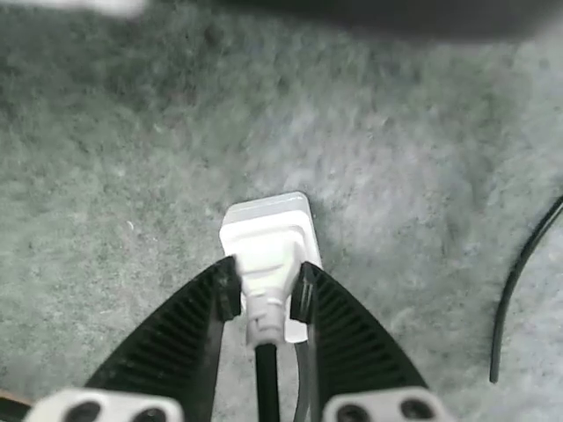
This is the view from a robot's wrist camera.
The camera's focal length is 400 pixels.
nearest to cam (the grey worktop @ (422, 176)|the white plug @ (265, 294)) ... white plug
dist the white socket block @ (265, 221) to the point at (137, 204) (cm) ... 5
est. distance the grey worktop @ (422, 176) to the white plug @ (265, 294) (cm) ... 7
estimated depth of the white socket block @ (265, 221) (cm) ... 12
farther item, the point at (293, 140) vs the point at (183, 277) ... point at (183, 277)
